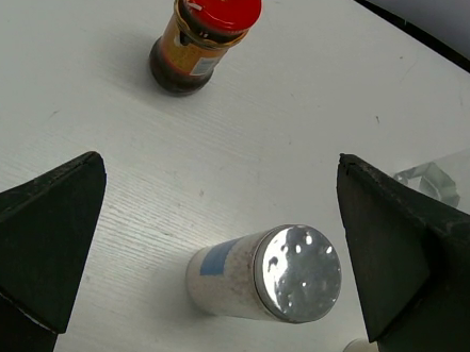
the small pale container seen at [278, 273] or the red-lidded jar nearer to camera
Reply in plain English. That's the small pale container.
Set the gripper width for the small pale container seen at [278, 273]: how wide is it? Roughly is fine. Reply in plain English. Just about 5 centimetres.
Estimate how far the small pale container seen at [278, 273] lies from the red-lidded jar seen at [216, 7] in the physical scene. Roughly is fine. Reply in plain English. roughly 20 centimetres
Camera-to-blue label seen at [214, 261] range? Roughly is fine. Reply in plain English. I'd say 32 centimetres.
